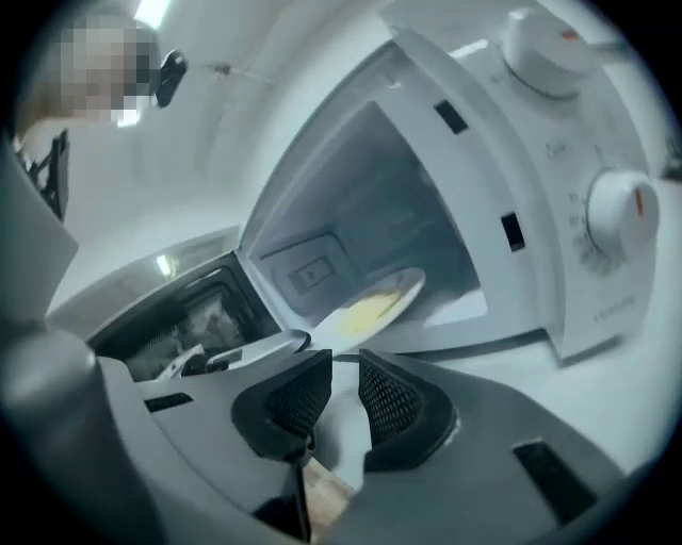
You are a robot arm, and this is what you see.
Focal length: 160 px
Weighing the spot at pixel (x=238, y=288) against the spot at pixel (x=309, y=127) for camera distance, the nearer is the spot at pixel (x=309, y=127).
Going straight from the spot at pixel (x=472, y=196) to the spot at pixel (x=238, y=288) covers 32.0 cm.
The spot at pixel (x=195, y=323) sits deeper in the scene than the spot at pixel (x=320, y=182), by 3.3 cm.
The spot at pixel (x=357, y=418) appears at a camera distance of 12.5 cm.
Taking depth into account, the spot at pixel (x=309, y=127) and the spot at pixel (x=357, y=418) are 26.9 cm apart.
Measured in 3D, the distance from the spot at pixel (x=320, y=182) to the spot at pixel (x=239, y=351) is 19.2 cm.
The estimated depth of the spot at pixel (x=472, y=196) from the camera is 7.7 cm.
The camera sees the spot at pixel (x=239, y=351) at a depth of 11.9 cm.
